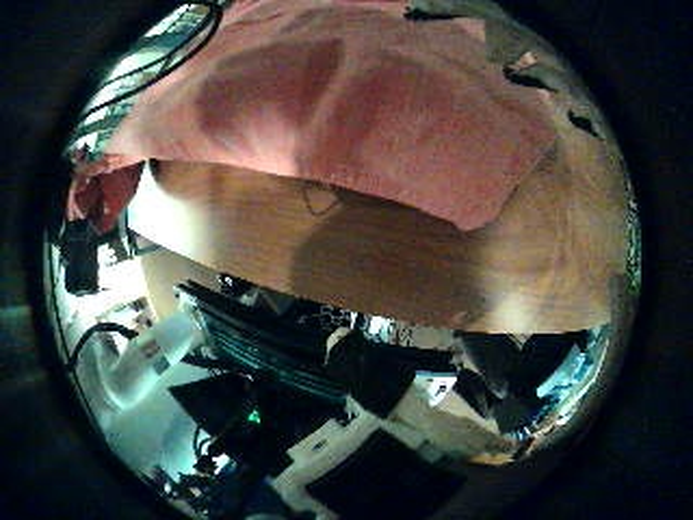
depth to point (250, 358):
272 millimetres.
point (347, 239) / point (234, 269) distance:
109 millimetres.
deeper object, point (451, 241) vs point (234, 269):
Point (234, 269).
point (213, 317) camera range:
271 millimetres.
